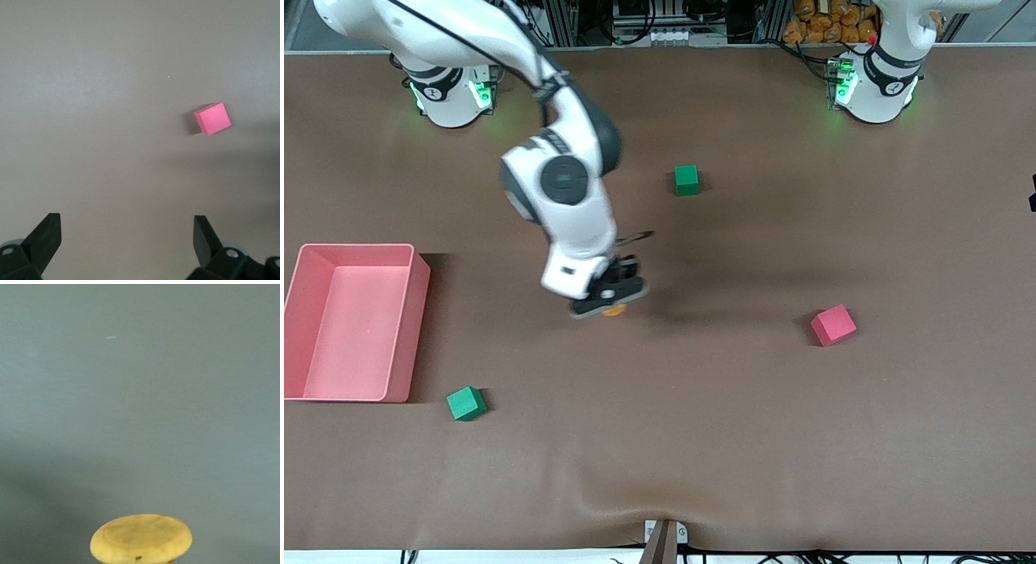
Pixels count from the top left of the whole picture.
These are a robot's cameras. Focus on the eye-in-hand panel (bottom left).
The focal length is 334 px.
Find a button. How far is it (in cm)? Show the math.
Location: (140, 543)
Edges: (90, 545), (191, 545)
Apparent span = 191 - 90 = 101 px
True span ≈ 3.8 cm
Distance from the camera = focal length · true span / apparent span = 334 · 3.8 / 101 = 12.6 cm
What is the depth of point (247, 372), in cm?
28.8
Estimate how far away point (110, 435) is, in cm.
28.9
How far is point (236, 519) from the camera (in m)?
0.290
